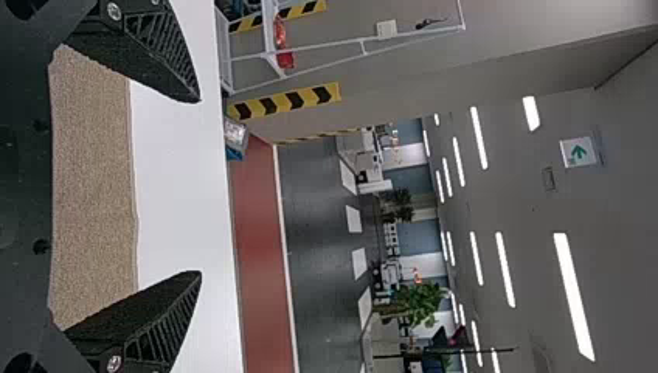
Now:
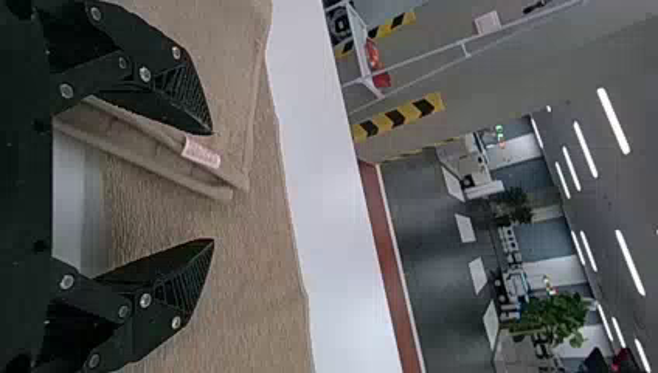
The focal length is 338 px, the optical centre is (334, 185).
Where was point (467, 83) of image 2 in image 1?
[363, 79]
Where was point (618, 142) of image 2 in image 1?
[480, 157]
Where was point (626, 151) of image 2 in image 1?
[484, 166]
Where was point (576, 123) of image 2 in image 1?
[455, 138]
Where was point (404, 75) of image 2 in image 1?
[307, 59]
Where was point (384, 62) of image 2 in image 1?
[290, 44]
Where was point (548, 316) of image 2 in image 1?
[412, 302]
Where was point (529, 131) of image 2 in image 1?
[420, 140]
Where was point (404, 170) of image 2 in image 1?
[301, 155]
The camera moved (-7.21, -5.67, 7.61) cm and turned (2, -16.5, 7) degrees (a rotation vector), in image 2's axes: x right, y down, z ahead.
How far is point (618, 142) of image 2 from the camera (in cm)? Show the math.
Same point in image 1: (480, 157)
Lens distortion: small
Without the rotation = (480, 157) rotated by (-2, 16.5, -7) degrees = (610, 137)
Disparity in x = 610 − 618 = -8 px, too small to triangulate
Estimated depth ≈ 533.1 cm
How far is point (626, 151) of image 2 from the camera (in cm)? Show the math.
Same point in image 1: (484, 166)
Lens distortion: small
Without the rotation = (484, 166) rotated by (-2, 16.5, -7) degrees = (617, 147)
Disparity in x = 617 − 626 = -9 px, too small to triangulate
Estimated depth ≈ 504.6 cm
